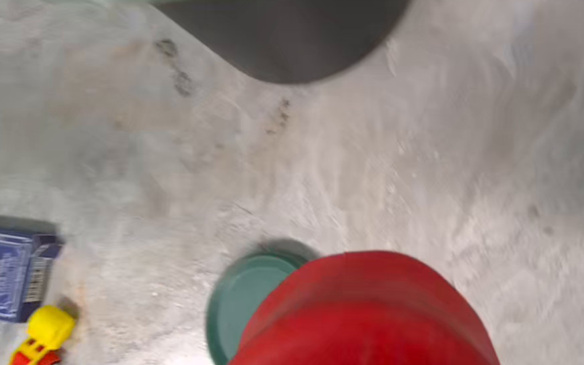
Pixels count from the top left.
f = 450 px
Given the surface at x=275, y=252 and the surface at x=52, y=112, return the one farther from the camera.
surface at x=52, y=112
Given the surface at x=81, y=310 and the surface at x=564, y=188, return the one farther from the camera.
surface at x=81, y=310
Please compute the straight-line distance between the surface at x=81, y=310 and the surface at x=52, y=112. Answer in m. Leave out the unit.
0.156
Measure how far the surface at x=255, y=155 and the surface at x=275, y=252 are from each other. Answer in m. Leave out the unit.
0.069
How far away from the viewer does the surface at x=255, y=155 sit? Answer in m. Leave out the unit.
0.338
